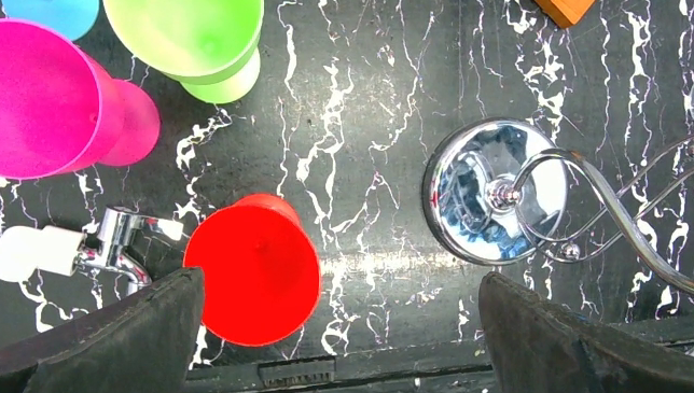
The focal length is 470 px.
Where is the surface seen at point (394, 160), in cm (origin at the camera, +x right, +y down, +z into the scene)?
(4.6, -3.4, 45.1)

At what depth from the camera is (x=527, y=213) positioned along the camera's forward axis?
45.4 cm

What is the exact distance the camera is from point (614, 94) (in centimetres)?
48.3

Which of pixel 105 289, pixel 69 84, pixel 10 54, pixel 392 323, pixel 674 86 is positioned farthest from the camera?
pixel 674 86

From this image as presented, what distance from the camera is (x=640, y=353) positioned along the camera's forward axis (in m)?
0.08

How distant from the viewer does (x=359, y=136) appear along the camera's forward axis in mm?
444

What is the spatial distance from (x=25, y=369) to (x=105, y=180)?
1.251 feet

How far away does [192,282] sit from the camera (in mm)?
139

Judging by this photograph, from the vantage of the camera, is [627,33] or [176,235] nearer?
[176,235]

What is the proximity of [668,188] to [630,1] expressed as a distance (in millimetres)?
199

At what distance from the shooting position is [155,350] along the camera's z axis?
0.363ft

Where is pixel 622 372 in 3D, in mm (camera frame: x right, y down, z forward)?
(44, 28, 72)

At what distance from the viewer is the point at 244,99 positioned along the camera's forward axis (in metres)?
0.42

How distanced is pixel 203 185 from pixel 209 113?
6.5 centimetres

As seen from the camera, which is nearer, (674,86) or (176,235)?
(176,235)

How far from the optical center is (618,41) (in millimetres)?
480

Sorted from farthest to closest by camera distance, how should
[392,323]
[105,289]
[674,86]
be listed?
[674,86] → [392,323] → [105,289]

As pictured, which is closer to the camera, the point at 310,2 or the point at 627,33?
the point at 310,2

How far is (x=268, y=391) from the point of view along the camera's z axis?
1.481 ft

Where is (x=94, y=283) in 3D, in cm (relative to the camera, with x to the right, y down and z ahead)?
(-22.9, 7.9, 41.5)

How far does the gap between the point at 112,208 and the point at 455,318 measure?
0.34 m

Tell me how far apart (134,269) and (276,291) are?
0.587 ft

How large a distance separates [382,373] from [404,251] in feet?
0.42
